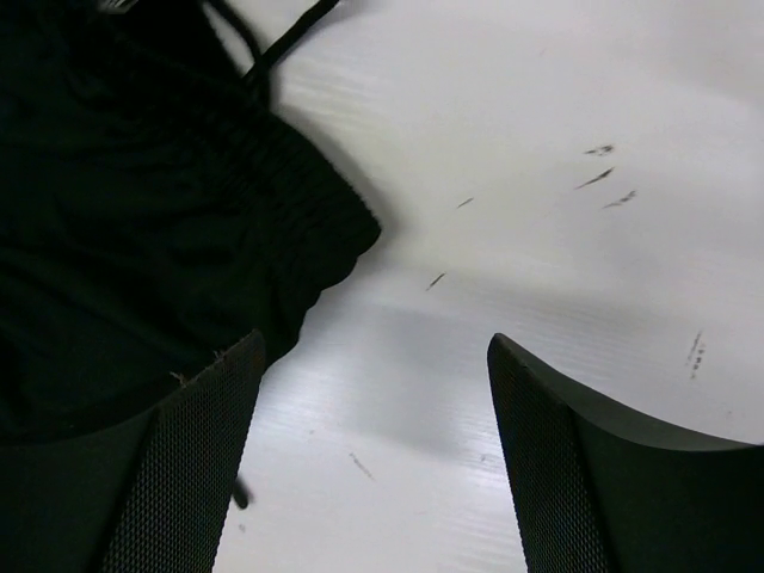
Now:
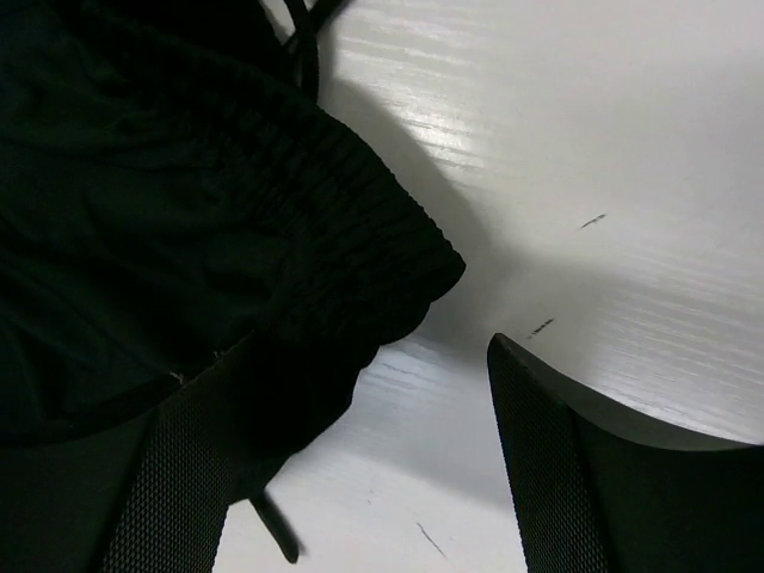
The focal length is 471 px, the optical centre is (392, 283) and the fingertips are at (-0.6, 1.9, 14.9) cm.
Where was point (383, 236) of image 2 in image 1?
[325, 206]
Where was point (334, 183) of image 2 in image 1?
[288, 170]
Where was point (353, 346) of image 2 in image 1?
[303, 291]
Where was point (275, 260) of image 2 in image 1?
[238, 233]
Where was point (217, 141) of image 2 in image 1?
[192, 143]
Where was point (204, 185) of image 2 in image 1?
[179, 178]
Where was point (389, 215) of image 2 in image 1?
[329, 191]
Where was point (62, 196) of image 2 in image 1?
[37, 191]
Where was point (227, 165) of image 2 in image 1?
[200, 161]
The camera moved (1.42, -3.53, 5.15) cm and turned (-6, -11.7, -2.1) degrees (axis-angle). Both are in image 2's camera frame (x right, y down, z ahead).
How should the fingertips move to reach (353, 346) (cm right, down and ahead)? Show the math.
In image 1: (303, 291)
Lens distortion: small
Corrected for the turn = (303, 291) rotated by (6, 11.7, 2.1) degrees = (401, 240)
Shift in y = 240 - 346 = -106 px
Pixels from centre = 240 - 283 = -43 px
Depth = (focal length * move down - pixels from centre * move ahead) / shift = (471 * (-3.53) - (-43) * 5.15) / (-106) = (-1662.63 - (-221.45)) / (-106) = -1441.18 / (-106) = 13.6 cm
Right of the camera = (x - centre x) * depth / focal length = (353 - 392) * 13.6 / 471 = -1.1 cm
Down from the camera = (y - centre y) * depth / focal length = (346 - 283) * 13.6 / 471 = 1.8 cm
From the fingertips = (right, down, depth) - fingertips = (-1.1, 1.8, 13.6) - (-0.6, 1.9, 14.9) = (-0.5, -0.1, -1.3) cm
Between the fingers? maybe
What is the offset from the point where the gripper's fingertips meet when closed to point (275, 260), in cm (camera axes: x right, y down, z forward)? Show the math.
In image 1: (238, 233)
Lens distortion: small
Corrected for the turn = (238, 233) rotated by (6, 11.7, 2.1) degrees = (340, 182)
Shift in y = 182 - 260 = -78 px
Pixels from centre = 182 - 283 = -101 px
Depth = (focal length * move down - pixels from centre * move ahead) / shift = (471 * (-3.53) - (-101) * 5.15) / (-78) = (-1662.63 - (-520.15)) / (-78) = -1142.48 / (-78) = 14.6 cm
Right of the camera = (x - centre x) * depth / focal length = (275 - 392) * 14.6 / 471 = -3.6 cm
Down from the camera = (y - centre y) * depth / focal length = (260 - 283) * 14.6 / 471 = -0.7 cm
From the fingertips = (right, down, depth) - fingertips = (-3.6, -0.7, 14.6) - (-0.6, 1.9, 14.9) = (-3.0, -2.6, -0.3) cm
Between the fingers? no
